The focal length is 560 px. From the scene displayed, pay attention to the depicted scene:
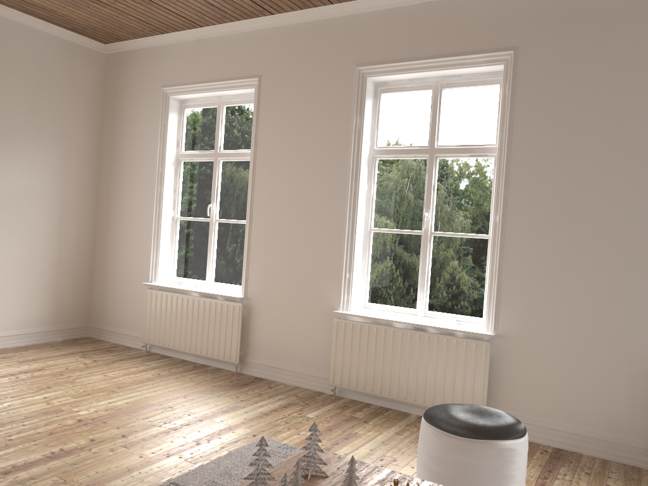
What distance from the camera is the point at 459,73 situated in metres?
4.15

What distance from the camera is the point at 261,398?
4202 mm

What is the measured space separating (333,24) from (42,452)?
11.9 ft

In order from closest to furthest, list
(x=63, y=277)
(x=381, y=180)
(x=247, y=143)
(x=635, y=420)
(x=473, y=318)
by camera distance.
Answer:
(x=635, y=420), (x=473, y=318), (x=381, y=180), (x=247, y=143), (x=63, y=277)

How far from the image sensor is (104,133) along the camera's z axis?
5.96 meters

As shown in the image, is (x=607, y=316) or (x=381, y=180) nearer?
(x=607, y=316)

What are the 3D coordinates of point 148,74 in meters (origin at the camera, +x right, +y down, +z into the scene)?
(-1.76, -1.69, 5.64)

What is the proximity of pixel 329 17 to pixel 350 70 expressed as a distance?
50cm

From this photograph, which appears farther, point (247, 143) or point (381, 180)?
point (247, 143)

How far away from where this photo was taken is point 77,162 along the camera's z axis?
5.78 metres

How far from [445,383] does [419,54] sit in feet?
7.85

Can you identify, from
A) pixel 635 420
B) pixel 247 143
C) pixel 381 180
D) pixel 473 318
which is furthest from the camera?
pixel 247 143

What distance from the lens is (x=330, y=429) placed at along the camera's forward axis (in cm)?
365

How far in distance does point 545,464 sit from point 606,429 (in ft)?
1.63

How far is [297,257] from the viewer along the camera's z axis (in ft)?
15.3

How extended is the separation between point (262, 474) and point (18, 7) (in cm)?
484

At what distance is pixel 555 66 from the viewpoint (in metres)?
3.67

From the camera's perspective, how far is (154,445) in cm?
319

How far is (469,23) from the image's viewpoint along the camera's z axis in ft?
13.0

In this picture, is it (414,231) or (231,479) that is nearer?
(231,479)

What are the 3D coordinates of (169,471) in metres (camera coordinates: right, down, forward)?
(-0.79, 1.16, 2.86)

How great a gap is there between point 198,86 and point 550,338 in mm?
3761

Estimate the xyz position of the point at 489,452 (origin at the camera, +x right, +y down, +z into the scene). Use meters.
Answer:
(0.74, 0.94, 2.51)
